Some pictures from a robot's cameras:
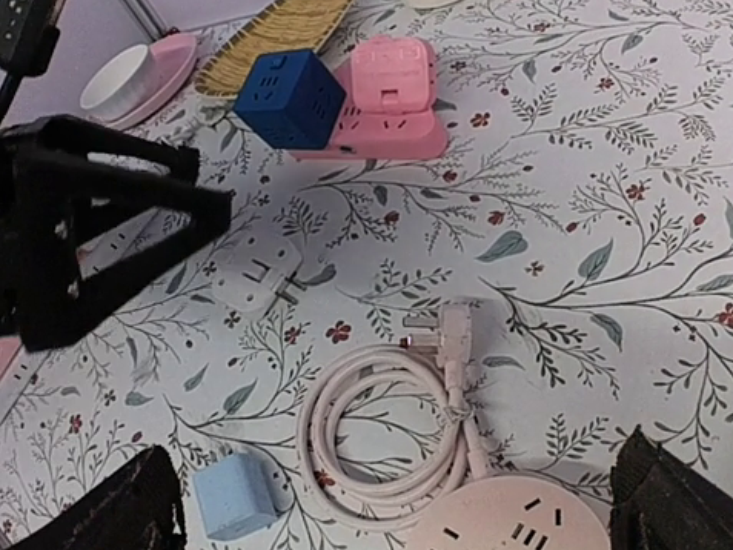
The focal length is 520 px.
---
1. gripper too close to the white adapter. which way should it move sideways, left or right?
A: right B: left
A
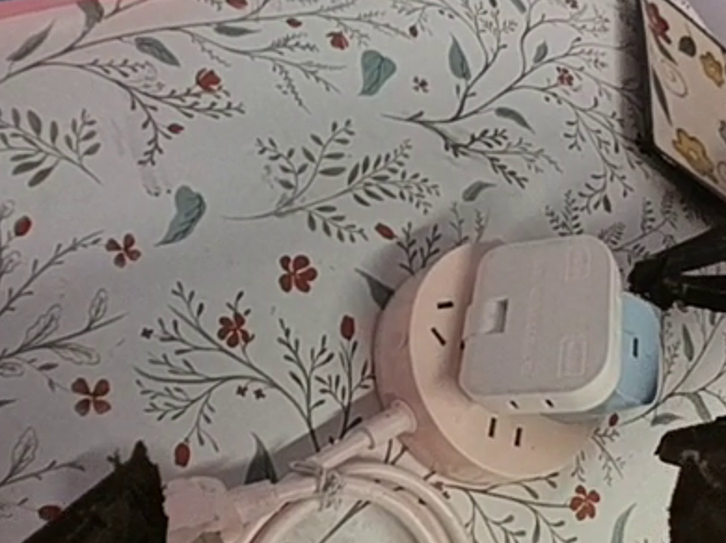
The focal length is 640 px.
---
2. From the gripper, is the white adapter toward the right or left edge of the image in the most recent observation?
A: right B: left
A
